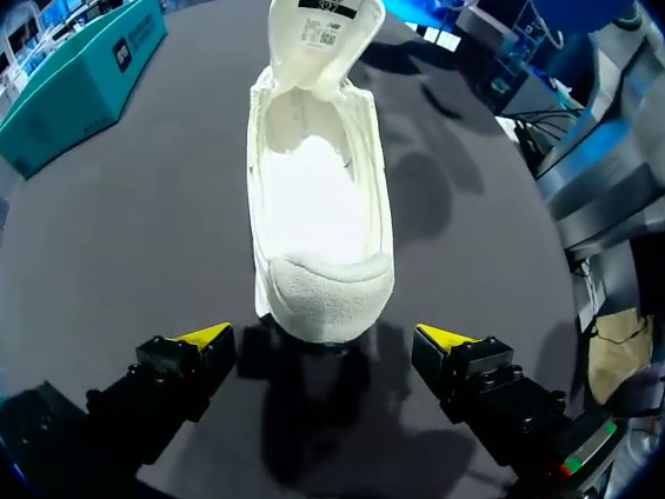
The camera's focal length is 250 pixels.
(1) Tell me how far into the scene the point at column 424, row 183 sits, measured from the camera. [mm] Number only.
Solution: 245
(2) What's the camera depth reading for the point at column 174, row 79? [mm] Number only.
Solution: 261
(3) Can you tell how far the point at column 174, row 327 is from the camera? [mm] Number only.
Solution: 172
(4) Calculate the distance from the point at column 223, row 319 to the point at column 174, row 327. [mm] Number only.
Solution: 47
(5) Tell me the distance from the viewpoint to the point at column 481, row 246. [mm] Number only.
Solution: 231
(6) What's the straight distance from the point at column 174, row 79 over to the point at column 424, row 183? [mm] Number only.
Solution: 395
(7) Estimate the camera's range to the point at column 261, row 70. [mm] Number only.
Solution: 278
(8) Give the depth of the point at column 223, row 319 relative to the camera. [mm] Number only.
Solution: 181
